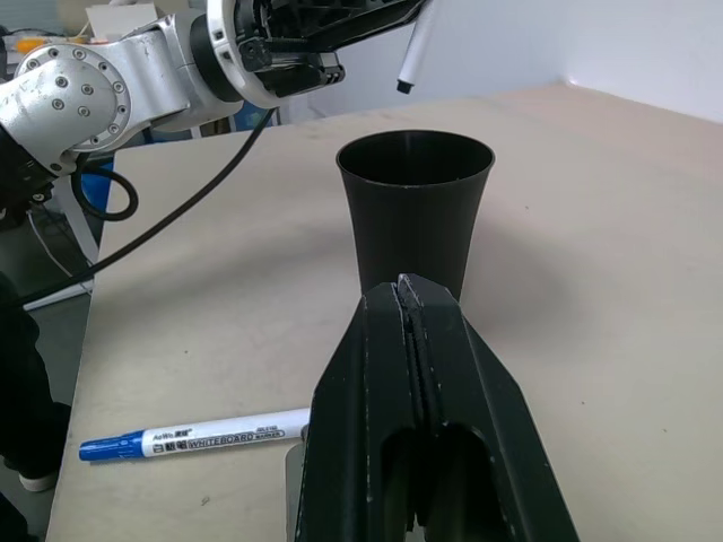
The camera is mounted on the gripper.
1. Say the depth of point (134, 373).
26.7 centimeters
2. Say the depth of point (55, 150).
25.5 centimeters
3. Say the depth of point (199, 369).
26.5 centimeters
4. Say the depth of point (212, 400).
24.6 centimeters
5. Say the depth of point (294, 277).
33.3 centimeters
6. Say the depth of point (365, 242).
25.4 centimeters
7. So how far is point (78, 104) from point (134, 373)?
15.8 centimeters
